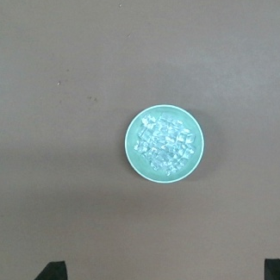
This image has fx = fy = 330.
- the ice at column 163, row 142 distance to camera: 59.9 cm
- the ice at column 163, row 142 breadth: 11.3 cm
